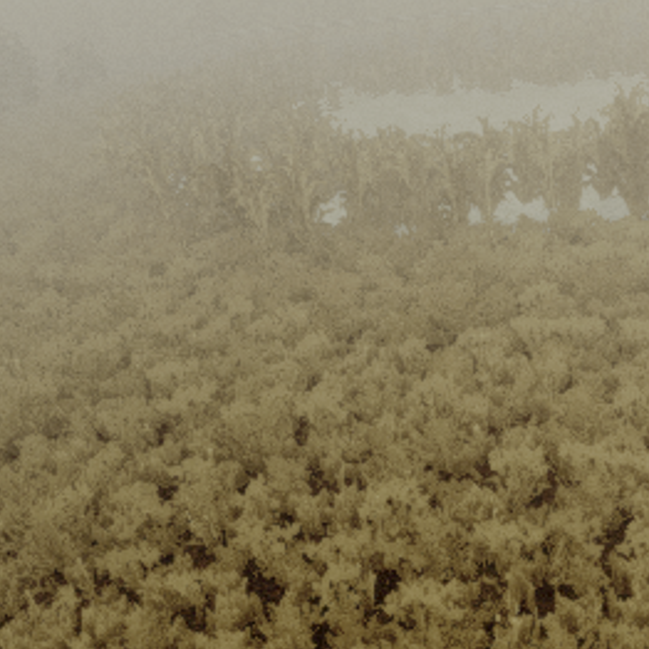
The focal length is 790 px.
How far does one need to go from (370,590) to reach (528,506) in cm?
177

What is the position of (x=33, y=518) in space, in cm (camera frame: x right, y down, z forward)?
(-260, 181, 800)

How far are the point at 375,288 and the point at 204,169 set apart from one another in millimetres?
4358

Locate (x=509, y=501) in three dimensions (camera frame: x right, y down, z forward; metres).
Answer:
(1.77, 1.67, 7.29)

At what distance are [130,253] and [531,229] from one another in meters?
7.57

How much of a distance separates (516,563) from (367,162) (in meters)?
10.3

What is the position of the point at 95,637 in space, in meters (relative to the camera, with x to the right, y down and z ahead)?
(-1.85, 2.64, 7.16)

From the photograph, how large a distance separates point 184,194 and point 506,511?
42.0ft

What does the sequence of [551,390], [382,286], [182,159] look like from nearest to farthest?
[551,390]
[382,286]
[182,159]

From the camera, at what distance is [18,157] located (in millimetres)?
27051

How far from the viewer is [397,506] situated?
7.23 meters

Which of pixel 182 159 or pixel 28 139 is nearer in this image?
pixel 182 159

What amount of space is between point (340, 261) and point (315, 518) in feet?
21.6

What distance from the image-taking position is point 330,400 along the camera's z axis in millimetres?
9011

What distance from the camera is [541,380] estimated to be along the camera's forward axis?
860cm

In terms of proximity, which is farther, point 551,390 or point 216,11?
point 216,11

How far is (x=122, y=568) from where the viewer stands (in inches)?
291

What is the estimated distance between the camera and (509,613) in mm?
6180

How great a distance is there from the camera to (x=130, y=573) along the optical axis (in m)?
7.90

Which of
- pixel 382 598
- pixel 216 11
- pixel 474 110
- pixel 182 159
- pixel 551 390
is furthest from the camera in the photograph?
pixel 216 11

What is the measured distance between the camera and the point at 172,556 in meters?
8.04

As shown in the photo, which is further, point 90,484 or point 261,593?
point 90,484
